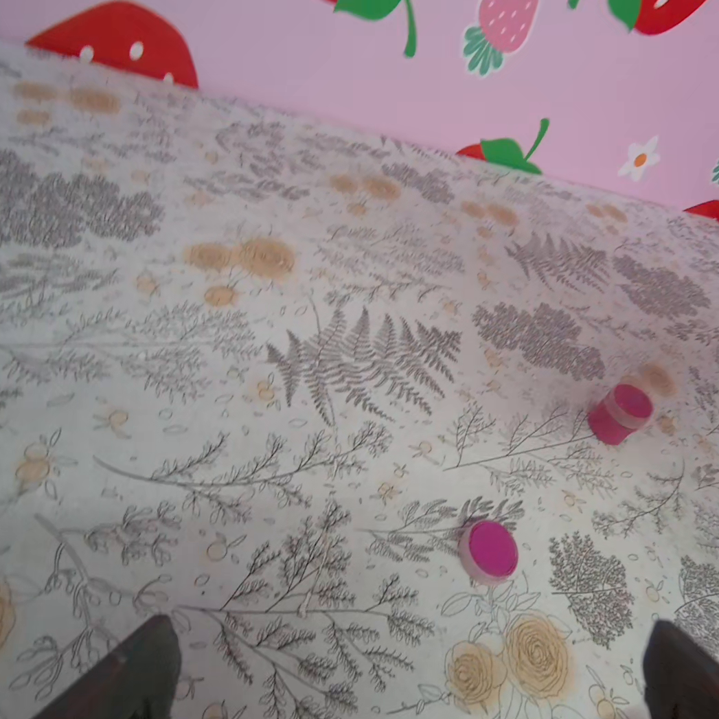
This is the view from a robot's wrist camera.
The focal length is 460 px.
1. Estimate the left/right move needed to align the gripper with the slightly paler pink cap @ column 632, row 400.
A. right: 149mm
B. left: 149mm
A. right: 149mm
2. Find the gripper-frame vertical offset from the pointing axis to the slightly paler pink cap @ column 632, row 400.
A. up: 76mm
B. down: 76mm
B. down: 76mm
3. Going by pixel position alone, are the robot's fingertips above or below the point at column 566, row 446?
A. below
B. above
A. below
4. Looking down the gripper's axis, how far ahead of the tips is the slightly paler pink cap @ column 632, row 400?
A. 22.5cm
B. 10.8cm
A. 22.5cm
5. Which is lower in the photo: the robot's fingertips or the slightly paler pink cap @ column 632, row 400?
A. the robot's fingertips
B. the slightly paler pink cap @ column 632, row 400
A. the robot's fingertips
